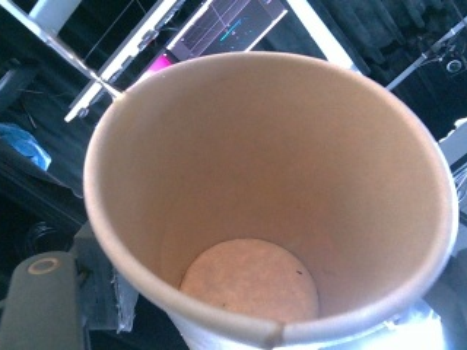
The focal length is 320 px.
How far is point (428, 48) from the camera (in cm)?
192.6
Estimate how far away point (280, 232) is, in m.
0.143
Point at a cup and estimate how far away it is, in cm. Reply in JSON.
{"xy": [259, 190], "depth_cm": 13.3}
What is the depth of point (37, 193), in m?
1.178
